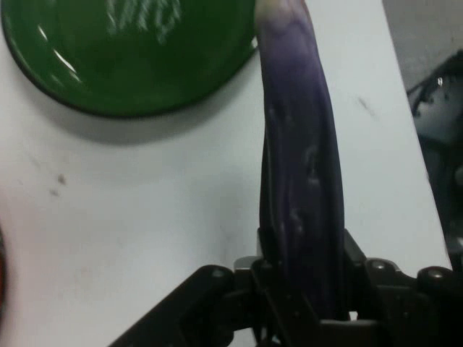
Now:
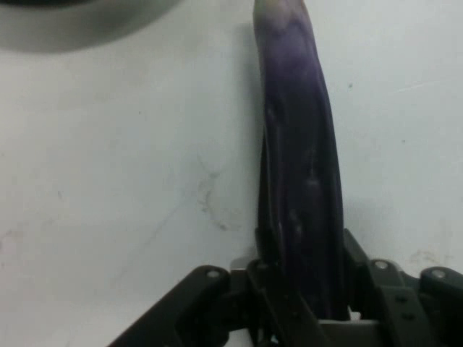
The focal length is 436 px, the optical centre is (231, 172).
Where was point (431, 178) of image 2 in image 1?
[384, 245]
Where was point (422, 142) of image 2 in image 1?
[378, 219]
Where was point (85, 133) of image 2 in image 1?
[146, 200]
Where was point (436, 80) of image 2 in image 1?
[389, 178]
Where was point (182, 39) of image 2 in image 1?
[217, 139]
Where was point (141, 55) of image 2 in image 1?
[188, 148]
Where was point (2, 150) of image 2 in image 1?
[86, 209]
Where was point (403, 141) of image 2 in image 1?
[365, 218]
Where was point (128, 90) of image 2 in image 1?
[177, 172]
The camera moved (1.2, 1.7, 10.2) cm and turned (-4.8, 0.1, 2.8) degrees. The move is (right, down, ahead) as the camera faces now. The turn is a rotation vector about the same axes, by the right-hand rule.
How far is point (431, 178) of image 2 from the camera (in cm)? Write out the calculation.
Same point in image 1: (384, 245)
Lens distortion: small
Corrected for the turn = (384, 245) rotated by (4.8, -0.1, -2.8) degrees = (384, 200)
Parallax in x = 384 - 431 = -47 px
Pixels from centre = 384 - 231 = 153 px
Depth = (focal length · move right - pixels from centre · move ahead) / parallax = (436 · 1.2 - 153 · 10.2) / (-47) = (523.2 - 1560.6) / (-47) = -1037.4 / (-47) = 22.1 cm
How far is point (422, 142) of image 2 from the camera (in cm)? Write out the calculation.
Same point in image 1: (378, 219)
Lens distortion: small
Corrected for the turn = (378, 219) rotated by (4.8, -0.1, -2.8) degrees = (378, 175)
Parallax in x = 378 - 422 = -44 px
Pixels from centre = 378 - 231 = 147 px
Depth = (focal length · move right - pixels from centre · move ahead) / parallax = (436 · 1.2 - 147 · 10.2) / (-44) = (523.2 - 1499.4) / (-44) = -976.2 / (-44) = 22.2 cm
